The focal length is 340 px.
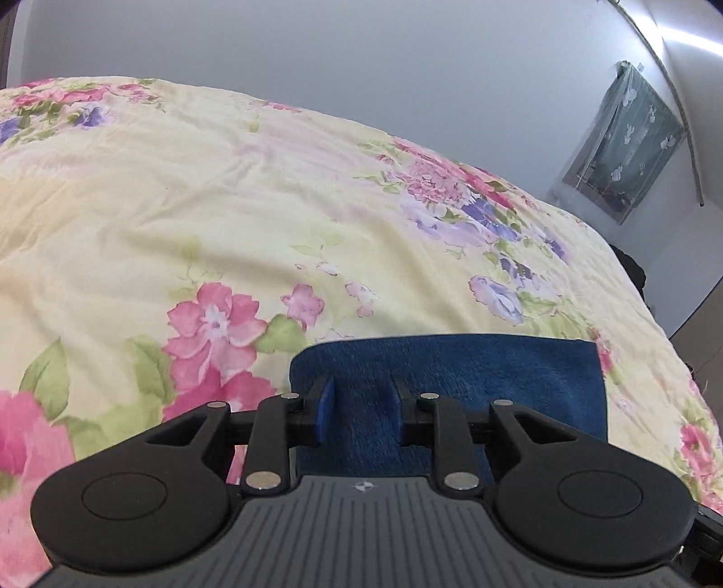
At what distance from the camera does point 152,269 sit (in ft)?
0.664

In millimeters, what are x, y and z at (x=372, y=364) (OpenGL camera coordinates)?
(4, -28, -156)

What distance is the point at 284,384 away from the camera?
0.194m

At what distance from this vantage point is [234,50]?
123.3 cm

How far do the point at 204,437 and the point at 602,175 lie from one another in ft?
8.552

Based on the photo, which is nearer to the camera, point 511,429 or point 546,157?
point 511,429

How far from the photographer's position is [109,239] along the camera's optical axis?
0.658ft

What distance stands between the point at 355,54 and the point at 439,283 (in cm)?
156.6

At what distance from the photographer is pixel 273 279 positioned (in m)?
0.243

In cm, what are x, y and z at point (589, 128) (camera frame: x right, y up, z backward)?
(144.7, 111.8, -157.5)

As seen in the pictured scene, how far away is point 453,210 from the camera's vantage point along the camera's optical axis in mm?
465

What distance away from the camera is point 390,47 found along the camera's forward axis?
1.293 metres

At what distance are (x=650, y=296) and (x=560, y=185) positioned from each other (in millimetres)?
1579

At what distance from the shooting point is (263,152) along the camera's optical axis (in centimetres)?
38.9

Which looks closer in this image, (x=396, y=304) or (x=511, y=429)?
(x=511, y=429)

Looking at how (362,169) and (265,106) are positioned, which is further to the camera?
(265,106)

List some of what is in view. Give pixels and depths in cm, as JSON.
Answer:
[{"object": "green curtain", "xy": [633, 149], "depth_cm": 162.2}, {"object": "folded blue denim pants", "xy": [475, 376], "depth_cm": 17.5}, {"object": "floral bedspread", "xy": [226, 217], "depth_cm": 26.8}]

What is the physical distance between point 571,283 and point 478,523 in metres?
0.521
